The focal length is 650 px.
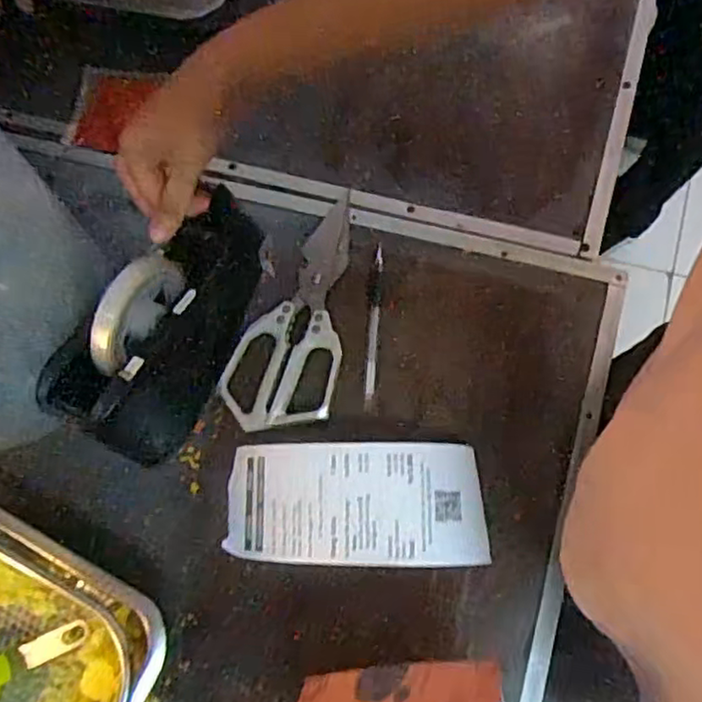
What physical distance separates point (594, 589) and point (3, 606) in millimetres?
400

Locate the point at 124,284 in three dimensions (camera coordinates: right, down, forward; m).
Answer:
(-0.155, -0.045, 0.447)

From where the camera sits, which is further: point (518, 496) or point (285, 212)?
point (285, 212)

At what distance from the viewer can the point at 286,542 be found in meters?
0.45

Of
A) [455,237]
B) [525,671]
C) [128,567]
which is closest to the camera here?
[525,671]

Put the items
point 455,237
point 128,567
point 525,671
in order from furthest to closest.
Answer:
point 455,237 > point 128,567 > point 525,671

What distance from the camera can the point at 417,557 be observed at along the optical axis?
42.6cm

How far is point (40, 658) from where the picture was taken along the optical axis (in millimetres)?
460

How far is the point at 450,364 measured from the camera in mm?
500

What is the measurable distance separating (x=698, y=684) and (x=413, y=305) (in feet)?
1.03

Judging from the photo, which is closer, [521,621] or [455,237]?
[521,621]

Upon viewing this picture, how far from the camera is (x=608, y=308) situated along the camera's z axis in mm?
496

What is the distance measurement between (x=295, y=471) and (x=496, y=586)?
0.524 feet

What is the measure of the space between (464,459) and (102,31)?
0.53 metres

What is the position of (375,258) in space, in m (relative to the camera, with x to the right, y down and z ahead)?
(0.019, -0.074, 0.522)

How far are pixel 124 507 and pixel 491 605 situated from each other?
27.4 cm

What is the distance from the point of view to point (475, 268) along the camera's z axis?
516mm

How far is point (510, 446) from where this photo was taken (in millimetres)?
480

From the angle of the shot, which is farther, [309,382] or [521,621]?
[309,382]

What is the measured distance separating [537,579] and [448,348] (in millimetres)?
177

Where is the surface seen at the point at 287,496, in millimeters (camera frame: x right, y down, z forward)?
(-45, 101, 457)

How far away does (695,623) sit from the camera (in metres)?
0.26

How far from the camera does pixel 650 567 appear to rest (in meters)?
0.29
